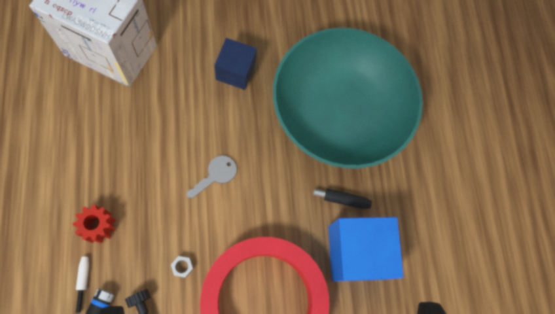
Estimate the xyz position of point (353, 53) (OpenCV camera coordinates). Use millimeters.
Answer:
(74, -99, 456)

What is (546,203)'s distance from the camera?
1.468 ft

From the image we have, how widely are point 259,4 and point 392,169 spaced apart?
0.700 feet

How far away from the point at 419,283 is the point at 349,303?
6.6 centimetres

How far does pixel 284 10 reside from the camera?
482 mm

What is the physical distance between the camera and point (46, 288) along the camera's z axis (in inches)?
15.30

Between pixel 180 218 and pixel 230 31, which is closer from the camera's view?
pixel 180 218

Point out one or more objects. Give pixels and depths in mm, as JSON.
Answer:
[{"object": "plug", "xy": [344, 198], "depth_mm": 420}, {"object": "gear", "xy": [88, 220], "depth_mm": 396}, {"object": "key", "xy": [216, 174], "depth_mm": 424}, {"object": "nut", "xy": [177, 261], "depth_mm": 395}, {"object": "block", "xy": [365, 249], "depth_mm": 372}, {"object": "bolt", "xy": [139, 301], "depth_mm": 374}]

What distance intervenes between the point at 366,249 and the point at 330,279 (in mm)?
56

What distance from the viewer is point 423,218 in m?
0.433

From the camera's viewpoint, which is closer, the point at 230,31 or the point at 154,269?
the point at 154,269

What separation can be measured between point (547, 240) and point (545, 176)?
62mm

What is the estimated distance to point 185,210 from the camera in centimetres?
41.6

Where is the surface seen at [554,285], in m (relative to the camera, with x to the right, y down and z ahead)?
(0.250, 0.116, 0.426)

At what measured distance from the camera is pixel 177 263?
40.1cm

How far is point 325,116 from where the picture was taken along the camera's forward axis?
449 millimetres

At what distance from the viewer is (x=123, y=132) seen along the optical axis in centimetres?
43.1

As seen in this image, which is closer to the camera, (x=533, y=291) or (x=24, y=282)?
(x=24, y=282)
